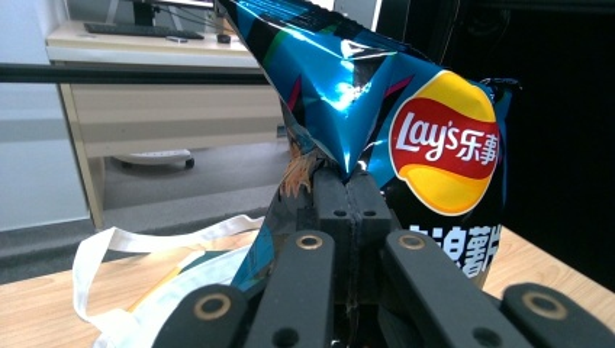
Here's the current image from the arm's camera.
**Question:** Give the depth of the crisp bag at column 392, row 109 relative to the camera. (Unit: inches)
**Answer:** approx. 4.5 inches

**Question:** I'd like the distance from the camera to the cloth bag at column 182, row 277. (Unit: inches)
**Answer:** approx. 11.5 inches

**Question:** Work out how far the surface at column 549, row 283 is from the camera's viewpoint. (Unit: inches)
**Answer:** approx. 17.8 inches

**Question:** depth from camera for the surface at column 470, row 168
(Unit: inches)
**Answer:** approx. 5.1 inches

